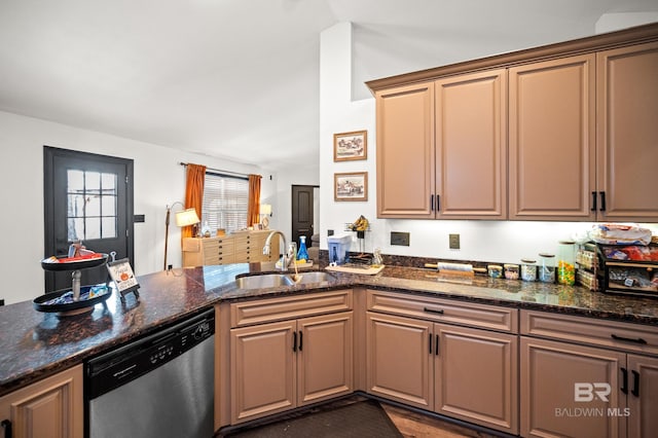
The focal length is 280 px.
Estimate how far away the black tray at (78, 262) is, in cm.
130.7
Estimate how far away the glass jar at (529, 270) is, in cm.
202.5
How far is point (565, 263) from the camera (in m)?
1.948
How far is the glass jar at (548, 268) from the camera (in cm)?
198.4
